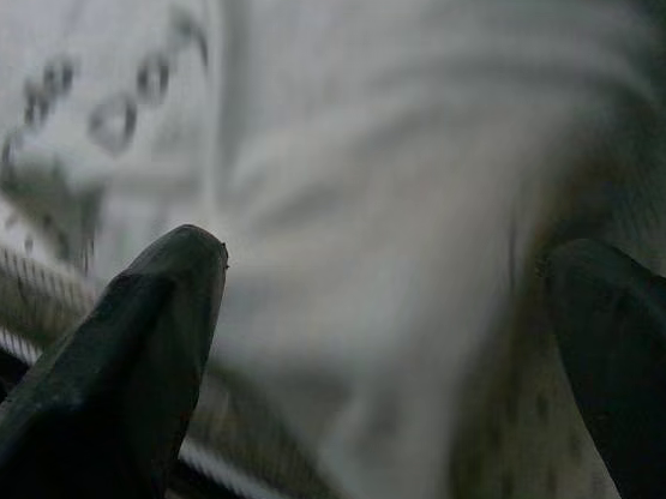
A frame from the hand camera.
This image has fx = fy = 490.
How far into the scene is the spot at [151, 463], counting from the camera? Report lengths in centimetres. 7.1 centimetres.
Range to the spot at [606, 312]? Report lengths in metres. 0.079 metres.
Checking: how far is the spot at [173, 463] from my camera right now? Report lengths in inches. 3.1 inches.
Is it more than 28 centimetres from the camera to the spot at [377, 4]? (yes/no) No.
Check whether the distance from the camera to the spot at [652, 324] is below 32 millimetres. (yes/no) No.
